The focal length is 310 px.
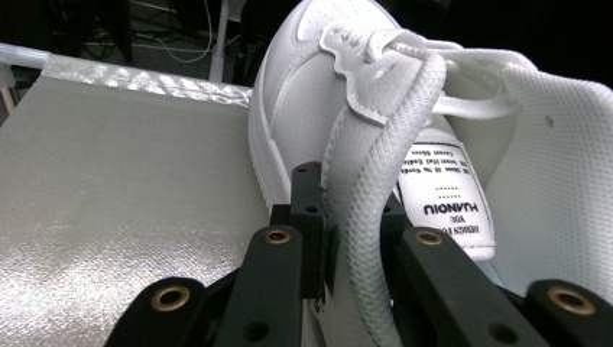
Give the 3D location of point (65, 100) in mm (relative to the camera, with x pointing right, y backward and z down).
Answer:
(-141, -182, -43)

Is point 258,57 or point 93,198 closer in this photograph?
point 93,198

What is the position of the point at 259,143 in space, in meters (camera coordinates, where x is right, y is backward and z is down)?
(-0.025, -0.165, -0.016)

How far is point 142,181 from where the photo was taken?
6.33 inches

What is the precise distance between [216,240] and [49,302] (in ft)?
0.210

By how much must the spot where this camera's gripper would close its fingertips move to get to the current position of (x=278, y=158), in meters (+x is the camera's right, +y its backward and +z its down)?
(-0.022, -0.027, -0.014)

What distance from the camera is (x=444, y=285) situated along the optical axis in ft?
0.186

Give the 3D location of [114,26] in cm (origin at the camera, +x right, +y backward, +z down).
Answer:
(-84.8, -137.7, -65.1)

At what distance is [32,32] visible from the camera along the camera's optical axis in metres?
1.186

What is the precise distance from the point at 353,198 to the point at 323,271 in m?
0.023

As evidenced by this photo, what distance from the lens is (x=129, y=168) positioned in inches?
6.44

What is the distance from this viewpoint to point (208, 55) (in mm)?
1834

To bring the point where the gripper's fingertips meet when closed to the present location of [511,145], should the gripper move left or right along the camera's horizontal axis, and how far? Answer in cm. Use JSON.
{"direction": "right", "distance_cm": 5.8}

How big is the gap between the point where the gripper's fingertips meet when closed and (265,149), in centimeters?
5.7

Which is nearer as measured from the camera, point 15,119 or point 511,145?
point 511,145

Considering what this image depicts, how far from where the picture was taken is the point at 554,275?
0.090m

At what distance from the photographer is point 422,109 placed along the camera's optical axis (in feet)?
0.255

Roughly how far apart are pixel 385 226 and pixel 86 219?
13.2 centimetres

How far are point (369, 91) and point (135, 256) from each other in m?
0.118

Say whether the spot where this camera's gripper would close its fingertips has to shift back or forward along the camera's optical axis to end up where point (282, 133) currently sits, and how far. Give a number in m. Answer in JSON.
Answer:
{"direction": "forward", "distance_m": 0.023}

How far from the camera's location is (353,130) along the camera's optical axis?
85 millimetres

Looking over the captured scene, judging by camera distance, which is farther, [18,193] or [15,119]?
[15,119]

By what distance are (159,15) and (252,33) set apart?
1466 millimetres

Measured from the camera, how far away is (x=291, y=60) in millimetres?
144

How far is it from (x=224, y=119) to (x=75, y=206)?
0.104 meters

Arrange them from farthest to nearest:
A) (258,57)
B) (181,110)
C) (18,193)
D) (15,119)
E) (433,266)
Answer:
(258,57)
(181,110)
(15,119)
(18,193)
(433,266)

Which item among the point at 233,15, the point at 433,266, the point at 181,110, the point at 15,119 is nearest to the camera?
the point at 433,266
